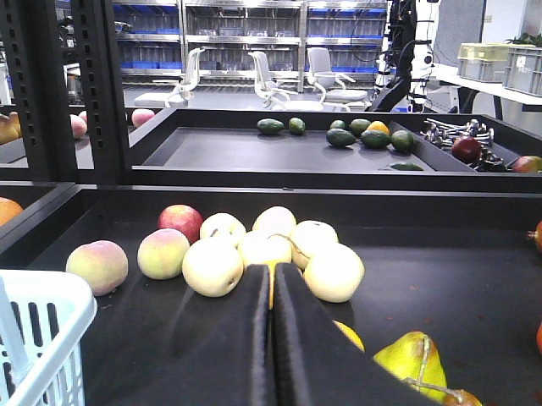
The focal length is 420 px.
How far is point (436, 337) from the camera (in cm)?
52.9
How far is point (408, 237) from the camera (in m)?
0.79
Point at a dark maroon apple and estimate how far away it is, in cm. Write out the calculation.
Pixel: (466, 148)
Opposite edges: (454, 143), (479, 156)
Size in the image = sqrt((479 - 454)^2 + (156 - 143)^2) = 28 px
Actual size ≈ 7.7 cm
Distance = focal length * actual size / size in the image = 420 * 7.7 / 28 = 115.5 cm
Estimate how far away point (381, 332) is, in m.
0.54
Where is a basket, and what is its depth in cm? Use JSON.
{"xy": [53, 304], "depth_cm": 37.3}
